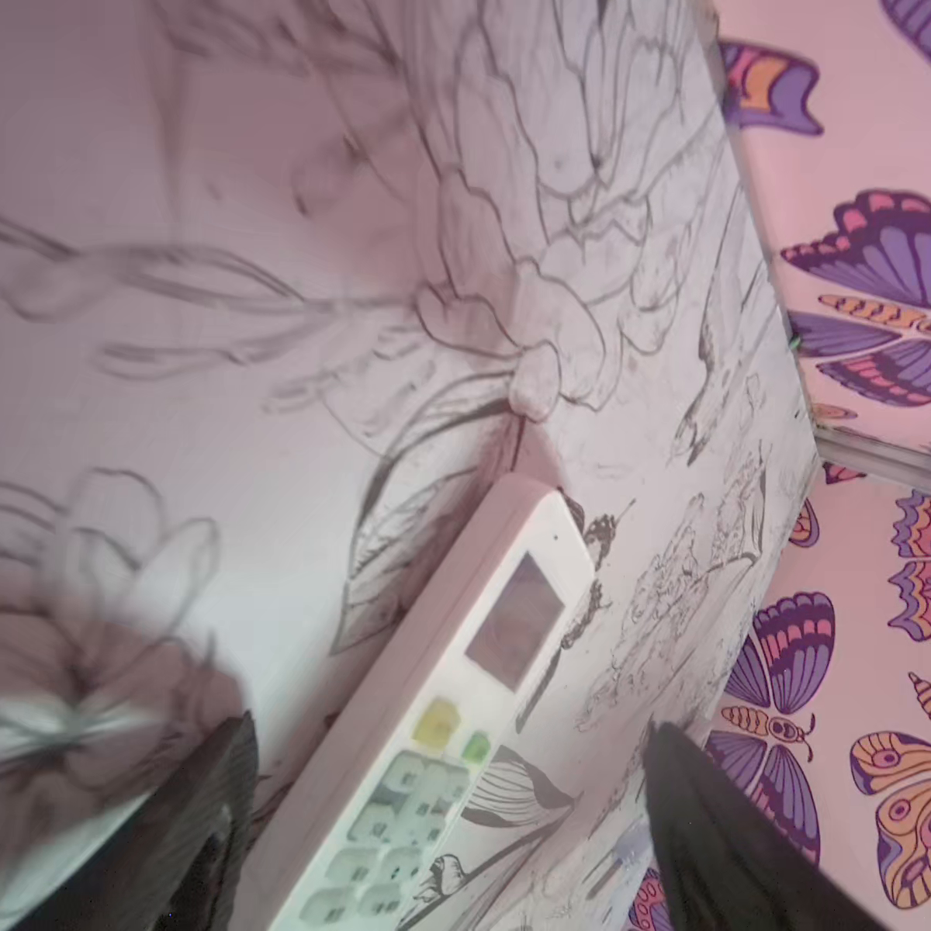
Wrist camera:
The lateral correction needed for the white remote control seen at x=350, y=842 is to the left.
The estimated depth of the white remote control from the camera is 11.3 cm.
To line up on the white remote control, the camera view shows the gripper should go down.
